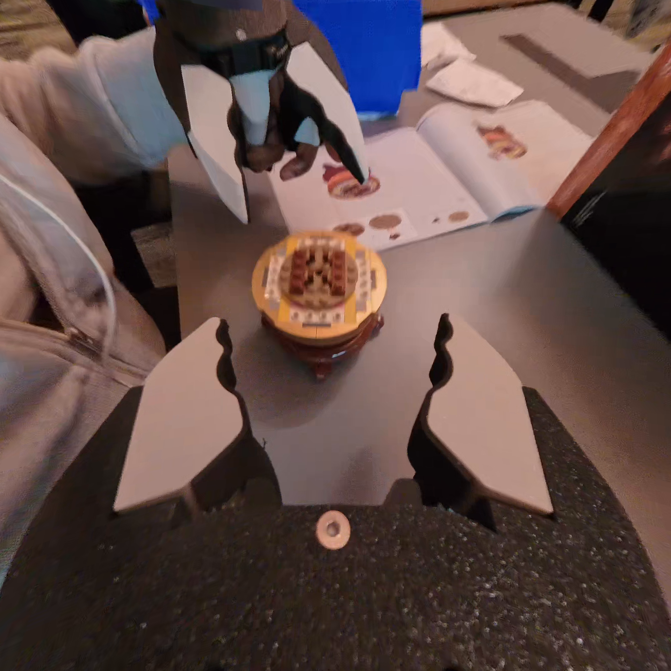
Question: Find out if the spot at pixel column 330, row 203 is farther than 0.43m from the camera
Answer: No.

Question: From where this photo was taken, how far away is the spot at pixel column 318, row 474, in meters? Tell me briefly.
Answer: 0.182m, roughly.

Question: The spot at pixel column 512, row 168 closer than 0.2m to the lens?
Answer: No.

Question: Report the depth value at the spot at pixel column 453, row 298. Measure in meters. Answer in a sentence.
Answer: I'd estimate 0.244m.

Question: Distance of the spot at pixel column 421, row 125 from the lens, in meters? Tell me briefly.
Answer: About 0.350m.

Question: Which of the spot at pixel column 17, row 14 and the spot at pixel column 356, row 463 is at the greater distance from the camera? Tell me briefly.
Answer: The spot at pixel column 17, row 14.

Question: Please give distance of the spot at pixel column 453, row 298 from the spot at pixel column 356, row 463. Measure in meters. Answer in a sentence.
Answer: My estimate is 0.157m.

